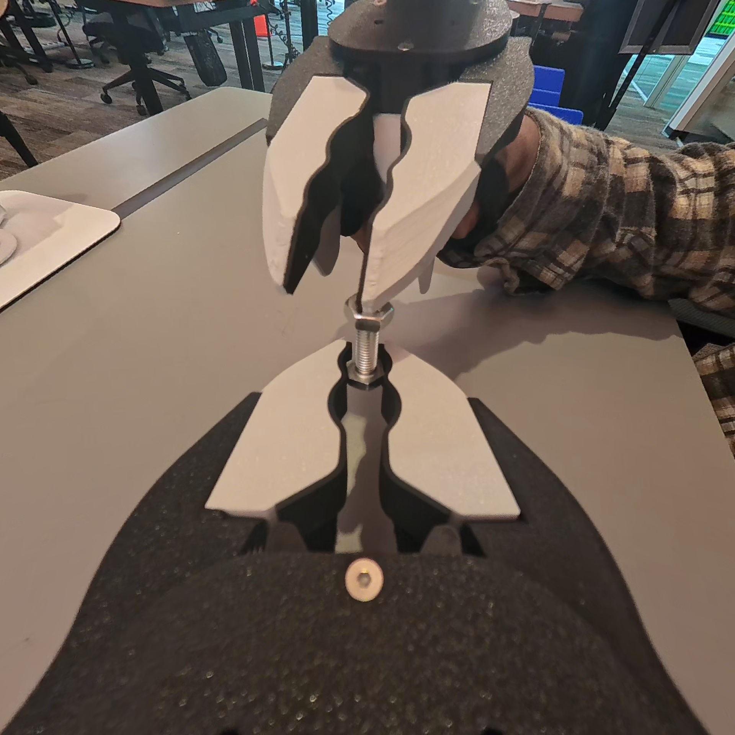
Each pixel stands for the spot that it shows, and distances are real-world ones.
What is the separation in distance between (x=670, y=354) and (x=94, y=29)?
12.348 ft

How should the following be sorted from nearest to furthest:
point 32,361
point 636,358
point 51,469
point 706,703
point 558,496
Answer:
point 558,496 → point 706,703 → point 51,469 → point 32,361 → point 636,358

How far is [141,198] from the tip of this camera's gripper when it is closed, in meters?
0.394

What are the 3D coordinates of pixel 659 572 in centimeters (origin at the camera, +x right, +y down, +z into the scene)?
(16.3, 11.4, 17.2)

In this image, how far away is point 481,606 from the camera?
0.047 metres

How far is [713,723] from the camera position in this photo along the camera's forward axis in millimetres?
138

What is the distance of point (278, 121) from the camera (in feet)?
0.370

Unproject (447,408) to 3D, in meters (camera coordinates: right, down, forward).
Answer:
(0.024, 0.012, 0.090)

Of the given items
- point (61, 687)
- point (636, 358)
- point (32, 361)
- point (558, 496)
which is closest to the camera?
point (61, 687)

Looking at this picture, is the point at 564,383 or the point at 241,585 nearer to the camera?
the point at 241,585

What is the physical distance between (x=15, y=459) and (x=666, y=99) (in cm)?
586.2

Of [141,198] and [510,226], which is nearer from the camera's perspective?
[510,226]

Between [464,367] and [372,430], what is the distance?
94mm

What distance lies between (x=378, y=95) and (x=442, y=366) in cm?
17.4

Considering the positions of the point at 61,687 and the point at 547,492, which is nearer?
the point at 61,687

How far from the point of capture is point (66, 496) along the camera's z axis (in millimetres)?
175

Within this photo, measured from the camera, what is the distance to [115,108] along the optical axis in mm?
2494

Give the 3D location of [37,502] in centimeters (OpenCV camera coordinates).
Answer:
(-18.5, 7.5, 17.2)

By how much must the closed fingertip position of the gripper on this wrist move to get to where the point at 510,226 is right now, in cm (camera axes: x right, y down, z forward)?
(9.6, -8.5, 6.3)

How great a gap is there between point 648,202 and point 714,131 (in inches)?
173.46

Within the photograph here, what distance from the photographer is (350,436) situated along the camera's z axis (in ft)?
0.683

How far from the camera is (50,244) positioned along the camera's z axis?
298 millimetres

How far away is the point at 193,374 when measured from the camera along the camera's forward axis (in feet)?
0.748

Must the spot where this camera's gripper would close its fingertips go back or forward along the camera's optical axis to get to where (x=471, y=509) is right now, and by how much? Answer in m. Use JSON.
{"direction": "back", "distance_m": 0.080}

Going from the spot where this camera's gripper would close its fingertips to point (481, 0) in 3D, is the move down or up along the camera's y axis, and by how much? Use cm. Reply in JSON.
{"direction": "up", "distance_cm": 13.8}

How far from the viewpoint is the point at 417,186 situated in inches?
3.62

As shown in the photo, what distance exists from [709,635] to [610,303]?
0.260 meters
